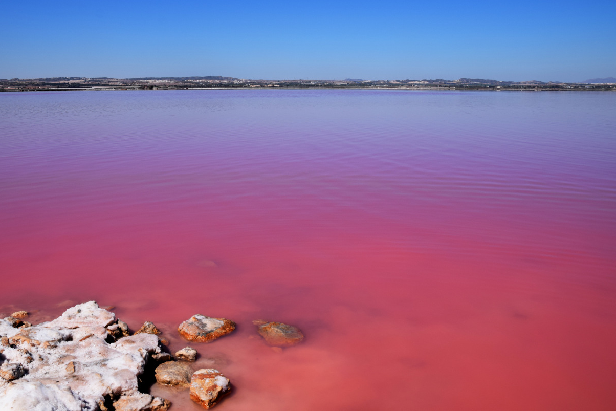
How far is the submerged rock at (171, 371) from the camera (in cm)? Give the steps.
Edges: (154, 370), (191, 375)
Actual size ≈ 28.5 cm
Size in pixels = √((191 - 154)² + (375 - 370)²) = 37 px
Focal length ≈ 430 px
Depth = focal length × actual size / size in pixels = 430 × 28.5 / 37 = 331.2 cm
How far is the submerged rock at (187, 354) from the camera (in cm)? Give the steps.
Edges: (175, 352), (197, 357)
Actual size ≈ 18.0 cm
Size in pixels = √((197 - 175)² + (357 - 352)²) = 23 px
Depth = focal length × actual size / size in pixels = 430 × 18.0 / 23 = 336.5 cm
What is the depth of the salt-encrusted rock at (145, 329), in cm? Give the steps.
Edges: (134, 332), (160, 333)
Actual size ≈ 23.6 cm
Size in pixels = √((160 - 134)² + (333 - 332)²) = 26 px
Depth = focal length × actual size / size in pixels = 430 × 23.6 / 26 = 390.3 cm
